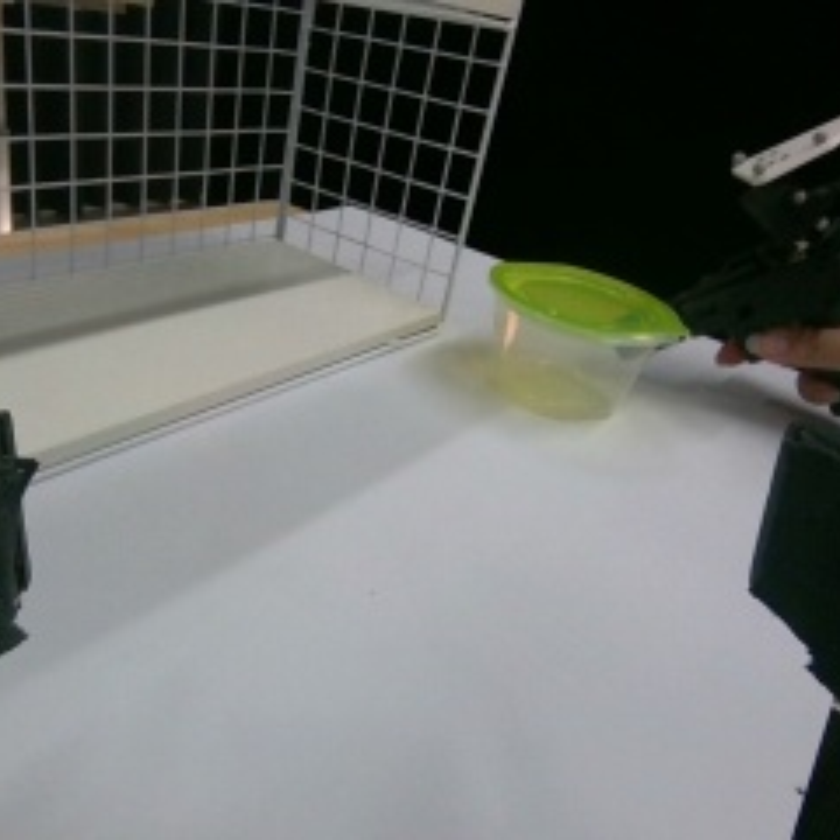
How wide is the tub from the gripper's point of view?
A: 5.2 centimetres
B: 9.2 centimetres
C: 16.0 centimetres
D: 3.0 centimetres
B
